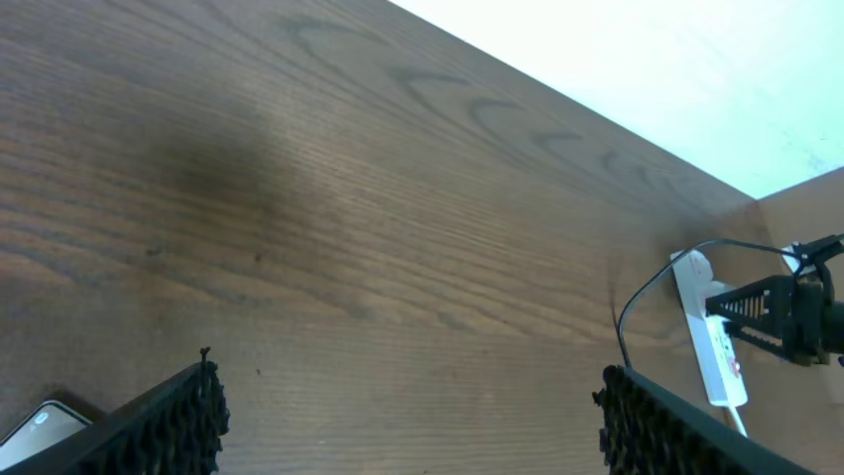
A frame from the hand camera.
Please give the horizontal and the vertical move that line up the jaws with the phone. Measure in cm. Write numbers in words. left by eighteen centimetres; down by nine centimetres
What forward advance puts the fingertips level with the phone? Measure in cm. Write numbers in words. seven centimetres
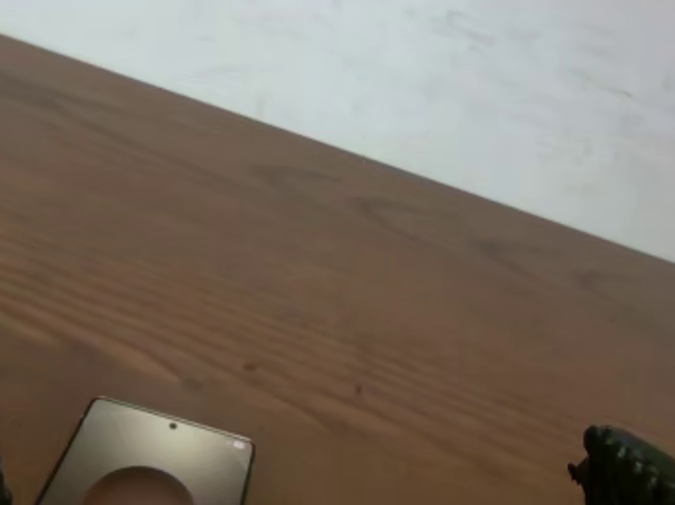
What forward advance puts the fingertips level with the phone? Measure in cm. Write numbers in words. thirteen centimetres
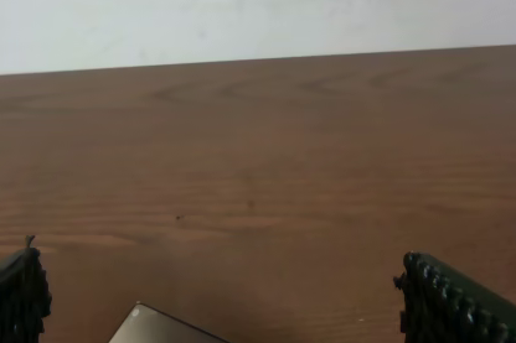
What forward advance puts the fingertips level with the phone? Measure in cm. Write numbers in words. ten centimetres
